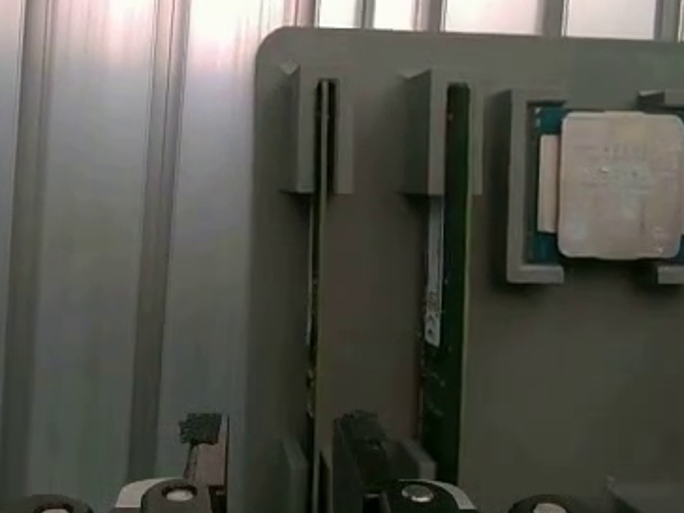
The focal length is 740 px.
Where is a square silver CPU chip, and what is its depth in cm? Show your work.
Location: (624, 194)
Endpoints: (622, 260), (627, 112)
Size in pixels = sqrt((627 - 622)^2 + (260 - 112)^2) = 148 px
Physical size: about 4.4 cm
Depth = focal length * physical size / size in pixels = 740 * 4.4 / 148 = 22.0 cm
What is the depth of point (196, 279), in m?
0.229
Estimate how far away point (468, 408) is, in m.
0.228
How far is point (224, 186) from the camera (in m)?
0.229
